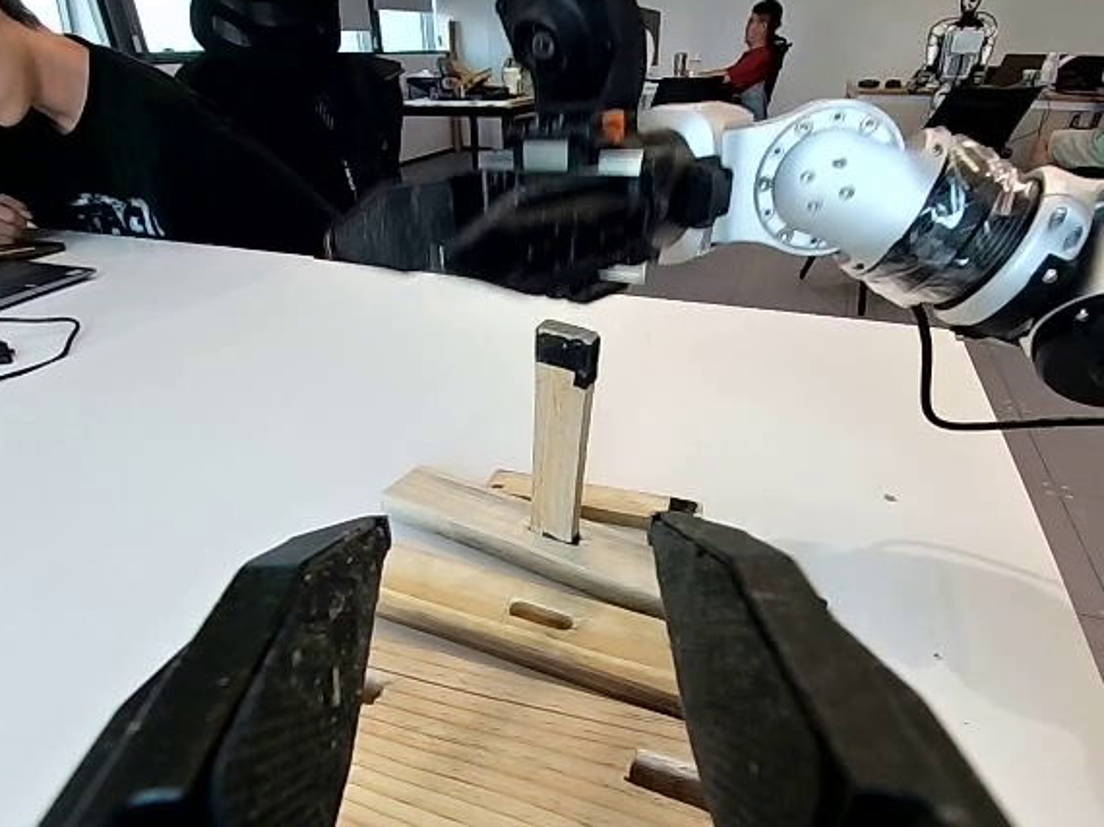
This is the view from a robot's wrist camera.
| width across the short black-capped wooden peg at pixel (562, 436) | 2.5 centimeters |
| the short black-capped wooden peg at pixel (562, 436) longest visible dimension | 10.9 centimeters |
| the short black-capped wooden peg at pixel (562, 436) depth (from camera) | 27.8 centimeters |
